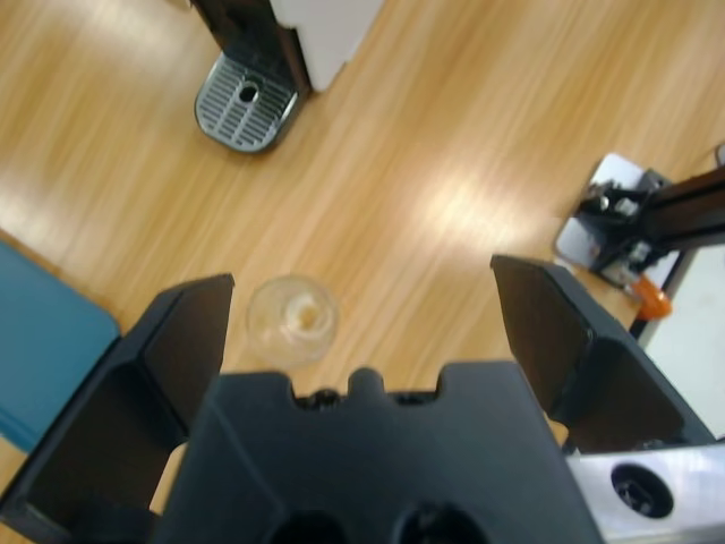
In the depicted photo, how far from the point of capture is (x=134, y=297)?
0.341 metres

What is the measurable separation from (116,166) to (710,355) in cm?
64.0

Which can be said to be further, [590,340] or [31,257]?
[31,257]

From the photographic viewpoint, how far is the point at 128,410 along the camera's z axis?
73 mm

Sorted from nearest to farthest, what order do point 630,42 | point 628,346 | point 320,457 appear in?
point 320,457, point 628,346, point 630,42

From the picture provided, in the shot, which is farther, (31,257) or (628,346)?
(31,257)

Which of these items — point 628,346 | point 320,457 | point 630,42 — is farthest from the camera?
point 630,42

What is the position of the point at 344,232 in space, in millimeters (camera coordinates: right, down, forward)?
(-25, -62, 340)

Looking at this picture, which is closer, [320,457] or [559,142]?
[320,457]

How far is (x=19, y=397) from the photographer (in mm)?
340

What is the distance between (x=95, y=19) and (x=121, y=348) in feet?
1.529

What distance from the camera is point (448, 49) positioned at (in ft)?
1.110

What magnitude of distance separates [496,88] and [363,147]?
147mm

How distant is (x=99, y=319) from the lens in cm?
33.8

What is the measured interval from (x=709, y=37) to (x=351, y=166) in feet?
1.357

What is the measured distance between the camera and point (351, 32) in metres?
0.313

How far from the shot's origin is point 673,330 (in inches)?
13.27

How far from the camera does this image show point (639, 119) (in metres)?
0.337

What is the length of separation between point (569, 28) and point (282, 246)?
0.369 metres

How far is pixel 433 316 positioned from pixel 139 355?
29.0cm

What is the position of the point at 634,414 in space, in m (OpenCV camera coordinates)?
(0.055, 0.025, 0.069)

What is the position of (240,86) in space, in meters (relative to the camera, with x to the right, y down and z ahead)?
(-0.121, -0.195, 0.315)

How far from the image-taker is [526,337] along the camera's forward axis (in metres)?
0.101
